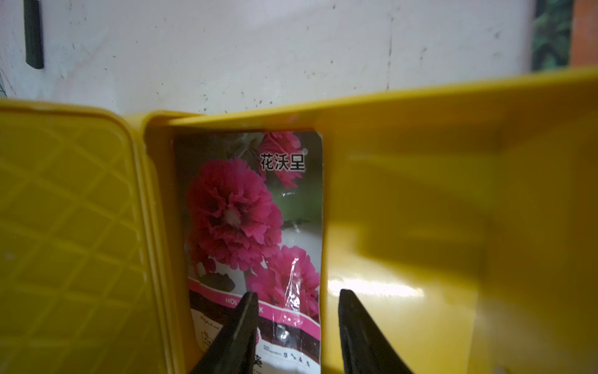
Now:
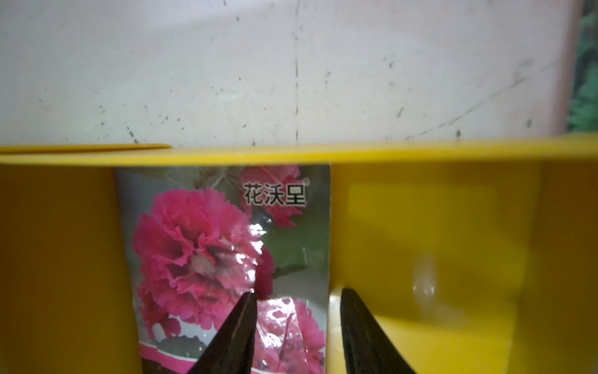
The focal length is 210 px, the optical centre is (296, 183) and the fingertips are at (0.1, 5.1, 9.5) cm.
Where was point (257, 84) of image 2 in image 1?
[348, 66]
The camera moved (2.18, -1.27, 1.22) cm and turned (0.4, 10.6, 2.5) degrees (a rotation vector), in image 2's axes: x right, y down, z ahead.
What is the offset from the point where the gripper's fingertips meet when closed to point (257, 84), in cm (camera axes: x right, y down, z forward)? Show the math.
In image 1: (348, 66)
Lens distortion: small
Without the rotation = (348, 66) rotated by (-0.4, -10.6, -2.5) degrees = (303, 70)
Parallax in x = 303 - 257 = 46 px
Pixels from centre = 303 - 296 = 7 px
Depth = (focal length * move right - pixels from centre * move ahead) / parallax = (210 * 2.18 - 7 * 1.22) / 46 = (457.8 - 8.54) / 46 = 449.26 / 46 = 9.8 cm
Right of the camera ~ -1.8 cm
Down from the camera ~ -4.3 cm
Offset = (right, down, depth) - fingertips = (-1.8, -4.3, 9.8) - (0.1, 5.1, 9.5) = (-1.9, -9.4, 0.3) cm
Between the fingers? no
